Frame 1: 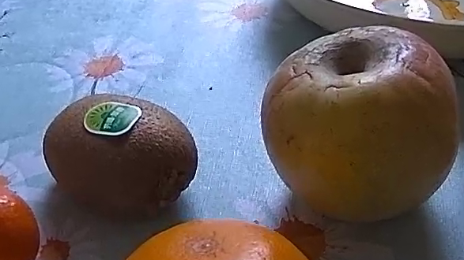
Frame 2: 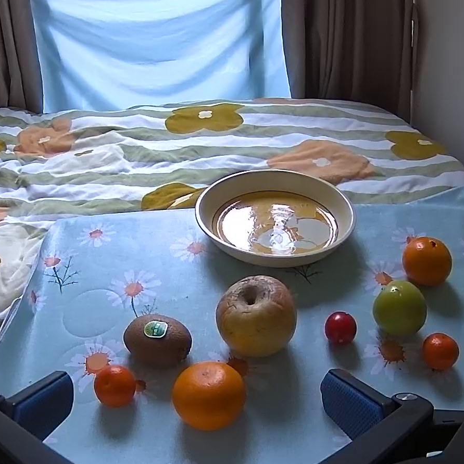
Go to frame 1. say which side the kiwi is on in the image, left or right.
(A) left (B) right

(A) left

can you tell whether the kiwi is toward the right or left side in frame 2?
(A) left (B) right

(A) left

